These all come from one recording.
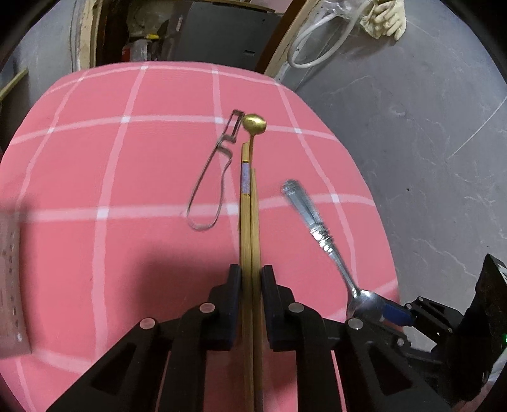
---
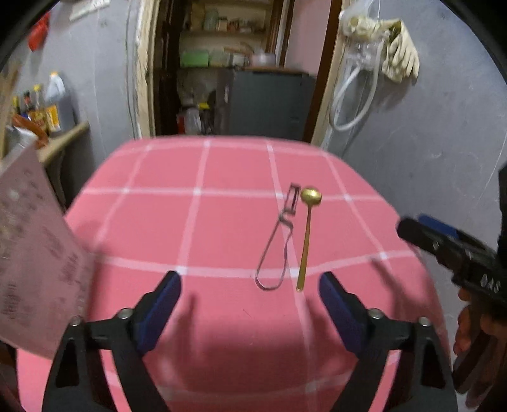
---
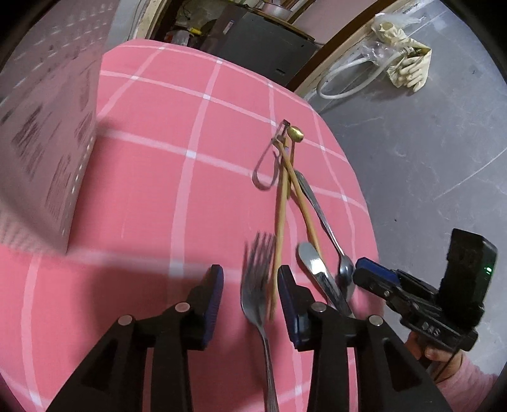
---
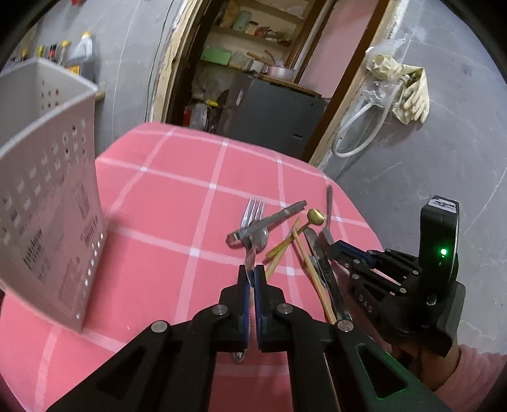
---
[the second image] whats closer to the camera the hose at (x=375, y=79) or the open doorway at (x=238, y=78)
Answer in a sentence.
Looking at the hose at (x=375, y=79) and the open doorway at (x=238, y=78), the camera sits closer to the hose.
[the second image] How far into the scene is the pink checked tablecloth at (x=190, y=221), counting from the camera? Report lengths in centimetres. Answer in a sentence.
The depth of the pink checked tablecloth at (x=190, y=221) is 20.2 cm.
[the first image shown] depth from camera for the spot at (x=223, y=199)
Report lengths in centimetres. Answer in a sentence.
The picture puts the spot at (x=223, y=199) at a depth of 15.5 cm.
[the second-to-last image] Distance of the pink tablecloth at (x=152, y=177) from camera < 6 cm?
no
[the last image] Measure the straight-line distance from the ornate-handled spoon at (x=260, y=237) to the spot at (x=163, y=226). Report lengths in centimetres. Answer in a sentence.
The 3D distance between the ornate-handled spoon at (x=260, y=237) and the spot at (x=163, y=226) comes to 10.4 cm.
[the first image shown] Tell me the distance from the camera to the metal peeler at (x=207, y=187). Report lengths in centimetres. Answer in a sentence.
The estimated depth of the metal peeler at (x=207, y=187) from the camera is 15.4 cm.
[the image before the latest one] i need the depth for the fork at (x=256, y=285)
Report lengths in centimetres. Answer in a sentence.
The distance from the camera to the fork at (x=256, y=285) is 14.1 cm.
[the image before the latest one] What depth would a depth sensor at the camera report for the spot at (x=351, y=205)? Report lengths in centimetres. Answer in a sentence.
The camera is separated from the spot at (x=351, y=205) by 25.9 cm.
